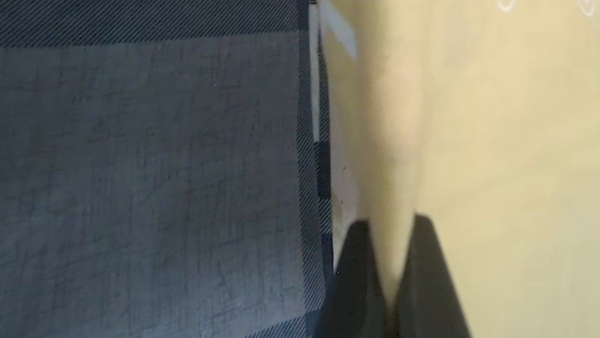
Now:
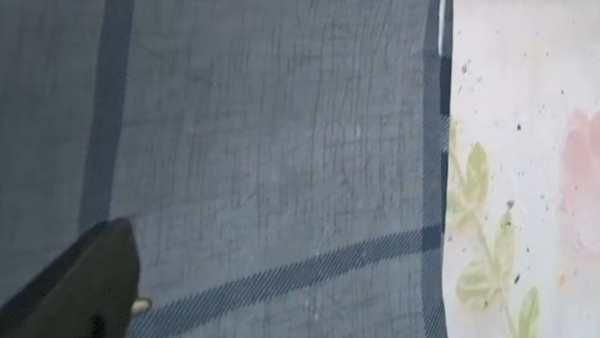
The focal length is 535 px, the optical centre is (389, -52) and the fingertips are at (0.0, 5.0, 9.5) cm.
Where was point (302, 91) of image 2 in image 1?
[171, 204]
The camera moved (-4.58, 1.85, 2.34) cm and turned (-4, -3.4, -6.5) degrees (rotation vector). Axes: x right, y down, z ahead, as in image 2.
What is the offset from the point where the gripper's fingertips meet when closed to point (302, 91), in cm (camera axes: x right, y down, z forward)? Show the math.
Match in image 1: (171, 204)
Lens distortion: small
Corrected for the turn = (171, 204) rotated by (4, 3.4, 6.5) degrees = (189, 131)
Disparity in x = 189 - 302 = -113 px
Pixels from centre = 189 - 389 = -200 px
Depth = (focal length * move right - pixels from centre * move ahead) / disparity = (535 * (-4.58) - (-200) * 2.34) / (-113) = (-2450.3 - (-468)) / (-113) = -1982.3 / (-113) = 17.5 cm
Right of the camera ≈ -2.9 cm
Down from the camera ≈ 4.4 cm
Offset = (right, down, depth) - fingertips = (-2.9, 4.4, 17.5) - (0.0, 5.0, 9.5) = (-2.9, -0.6, 8.0) cm
Between the fingers? no
